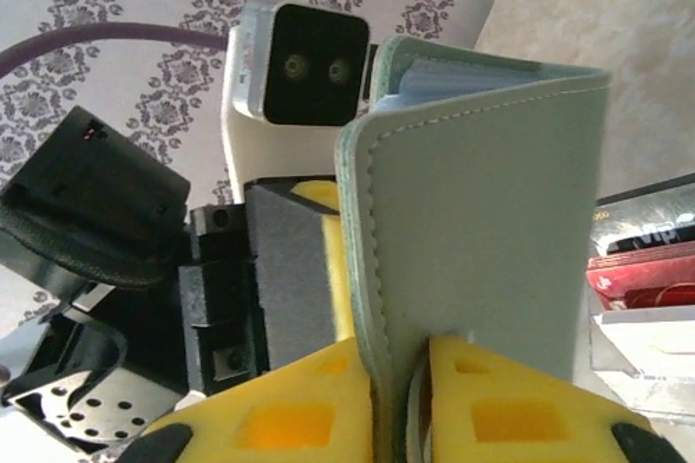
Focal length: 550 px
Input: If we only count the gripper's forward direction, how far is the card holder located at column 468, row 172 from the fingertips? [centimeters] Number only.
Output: 1.1
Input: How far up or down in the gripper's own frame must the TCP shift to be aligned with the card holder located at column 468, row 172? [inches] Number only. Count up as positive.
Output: 1.2
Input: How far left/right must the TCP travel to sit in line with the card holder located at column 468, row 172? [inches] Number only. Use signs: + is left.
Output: -0.4
